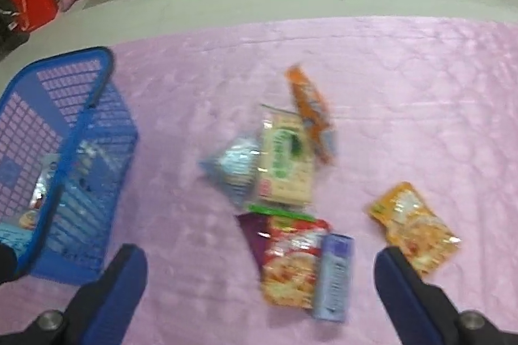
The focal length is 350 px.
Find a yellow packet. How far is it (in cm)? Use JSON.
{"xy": [415, 228], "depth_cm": 30.4}
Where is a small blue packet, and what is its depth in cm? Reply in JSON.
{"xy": [335, 276], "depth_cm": 27.9}
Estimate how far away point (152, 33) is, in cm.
131.7
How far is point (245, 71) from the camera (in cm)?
46.1
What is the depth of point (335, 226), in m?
0.325
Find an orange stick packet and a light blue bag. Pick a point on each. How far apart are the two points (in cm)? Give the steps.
Orange stick packet: at (310, 106), depth ≈ 33.3 cm
Light blue bag: at (233, 166), depth ≈ 35.8 cm
Offset in the image plane ≈ 9.6 cm
Depth offset = 35.8 - 33.3 = 2.5 cm
Distance = sqrt(offset in the image plane^2 + depth offset^2) = sqrt(9.6^2 + 2.5^2) = 9.9 cm
